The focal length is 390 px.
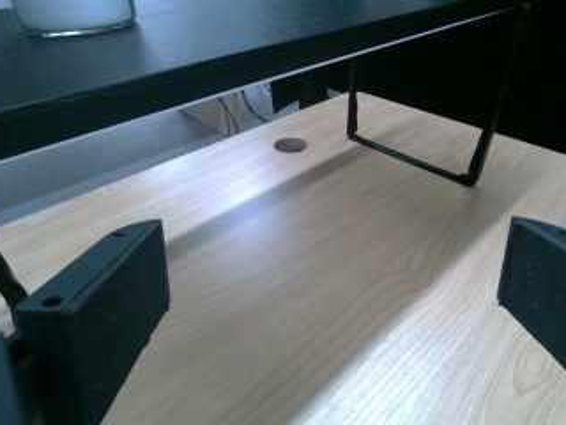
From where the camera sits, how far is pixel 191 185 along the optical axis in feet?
2.06

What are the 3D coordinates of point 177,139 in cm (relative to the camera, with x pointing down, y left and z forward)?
(-43.9, 62.8, 231.8)

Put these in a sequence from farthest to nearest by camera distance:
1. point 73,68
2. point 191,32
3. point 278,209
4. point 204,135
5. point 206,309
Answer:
point 204,135 → point 278,209 → point 206,309 → point 191,32 → point 73,68

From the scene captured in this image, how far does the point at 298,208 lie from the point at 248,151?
21.2cm

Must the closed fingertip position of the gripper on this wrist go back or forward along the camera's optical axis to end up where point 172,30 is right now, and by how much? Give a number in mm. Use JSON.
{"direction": "forward", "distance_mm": 80}

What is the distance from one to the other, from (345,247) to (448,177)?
0.850 ft

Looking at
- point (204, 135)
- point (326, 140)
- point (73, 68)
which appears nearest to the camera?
point (73, 68)

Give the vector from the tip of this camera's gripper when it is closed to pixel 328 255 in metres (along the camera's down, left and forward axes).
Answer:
(0.047, -0.044, 0.367)

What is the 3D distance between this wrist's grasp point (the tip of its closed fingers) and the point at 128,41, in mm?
135

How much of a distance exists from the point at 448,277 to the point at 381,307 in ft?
0.32

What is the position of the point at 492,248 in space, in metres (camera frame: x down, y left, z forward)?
(0.047, -0.269, 0.483)

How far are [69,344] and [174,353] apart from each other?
0.33m

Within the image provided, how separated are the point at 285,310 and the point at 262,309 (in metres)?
0.03

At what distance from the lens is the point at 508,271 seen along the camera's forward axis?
9.3 centimetres

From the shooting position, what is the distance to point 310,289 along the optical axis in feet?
1.42

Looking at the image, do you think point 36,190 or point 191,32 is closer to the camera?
point 191,32

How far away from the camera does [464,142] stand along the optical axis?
2.419 feet

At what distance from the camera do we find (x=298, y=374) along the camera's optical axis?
13.59 inches

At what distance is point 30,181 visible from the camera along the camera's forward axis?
1.93 m

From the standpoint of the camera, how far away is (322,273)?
0.45 metres

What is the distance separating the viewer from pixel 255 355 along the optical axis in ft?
1.20

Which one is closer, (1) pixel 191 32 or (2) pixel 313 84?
(1) pixel 191 32

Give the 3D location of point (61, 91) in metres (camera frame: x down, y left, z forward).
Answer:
(-0.037, 0.068, 0.120)

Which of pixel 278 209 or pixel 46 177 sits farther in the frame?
pixel 46 177

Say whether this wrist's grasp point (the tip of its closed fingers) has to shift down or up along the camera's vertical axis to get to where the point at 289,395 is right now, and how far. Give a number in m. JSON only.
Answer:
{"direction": "down", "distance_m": 0.150}

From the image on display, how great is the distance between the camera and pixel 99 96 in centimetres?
12.2

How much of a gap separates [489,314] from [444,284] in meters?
0.06
